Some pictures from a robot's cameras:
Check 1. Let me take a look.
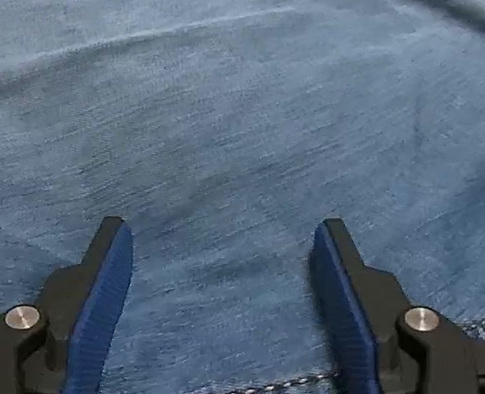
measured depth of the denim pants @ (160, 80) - 13.7 centimetres
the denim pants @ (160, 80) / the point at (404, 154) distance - 8.0 centimetres
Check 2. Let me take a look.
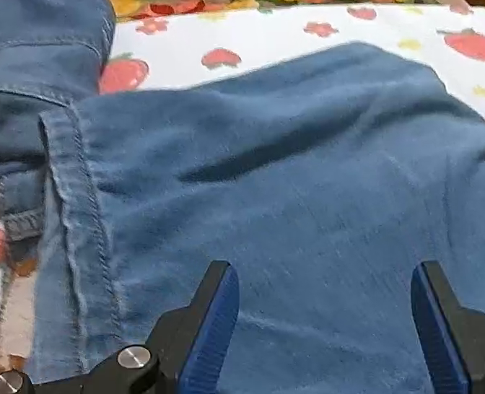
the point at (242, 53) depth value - 38.4 centimetres
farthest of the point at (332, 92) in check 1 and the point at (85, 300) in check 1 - the point at (332, 92) in check 1
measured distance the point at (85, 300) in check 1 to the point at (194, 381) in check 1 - 3.1 centimetres
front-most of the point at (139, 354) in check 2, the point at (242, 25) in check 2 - the point at (139, 354) in check 2
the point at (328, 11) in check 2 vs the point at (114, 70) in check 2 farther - the point at (328, 11) in check 2
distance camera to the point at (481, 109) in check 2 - 32.5 centimetres
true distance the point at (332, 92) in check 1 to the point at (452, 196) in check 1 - 5.3 centimetres
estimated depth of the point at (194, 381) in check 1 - 9.6 centimetres
